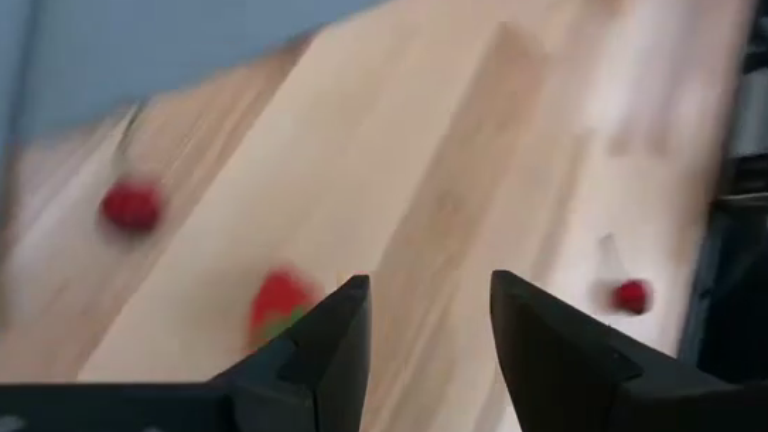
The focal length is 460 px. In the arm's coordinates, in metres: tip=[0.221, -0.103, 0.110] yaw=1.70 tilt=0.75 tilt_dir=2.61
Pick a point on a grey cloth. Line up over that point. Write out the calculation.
Grey cloth: pixel (72, 31)
Spot straight below the gripper: (288, 303)
Error right in the image ≈ -0.093 m
Error up in the image ≈ 0.107 m
Image right, in the arm's axes = (cos(yaw), sin(yaw)) = (cos(1.70), sin(1.70)) = (-0.129, 0.992)
Image up, in the arm's axes = (-sin(yaw), cos(yaw)) = (-0.992, -0.129)
Move = error right × image right + error up × image up = -0.093 × (-0.129, 0.992) + 0.107 × (-0.992, -0.129) = (-0.094, -0.106) m
Goal = tip + move = (0.221, -0.103) + (-0.094, -0.106) = (0.127, -0.209) m
Length of the move = √((-0.094)² + (-0.106)²) = 0.142 m
Lined up before the move (within 0.02 m)? 0.142 ≥ 0.02, so no
